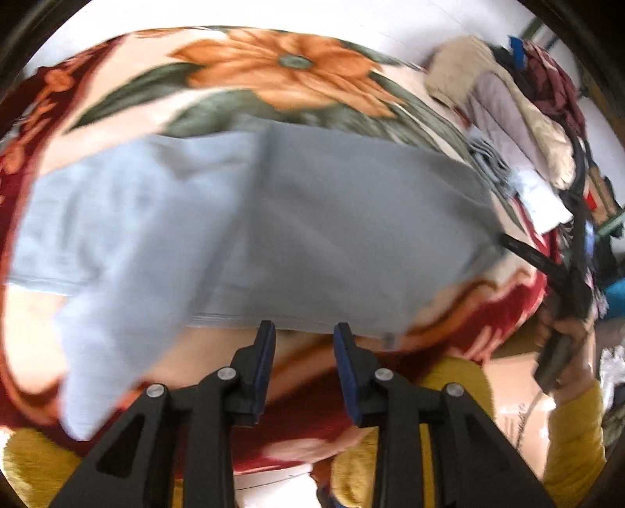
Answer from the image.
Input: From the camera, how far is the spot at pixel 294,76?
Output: about 34.5cm
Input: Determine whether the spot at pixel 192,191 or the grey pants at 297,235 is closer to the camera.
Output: the spot at pixel 192,191
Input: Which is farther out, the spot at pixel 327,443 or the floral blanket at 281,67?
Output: the floral blanket at 281,67
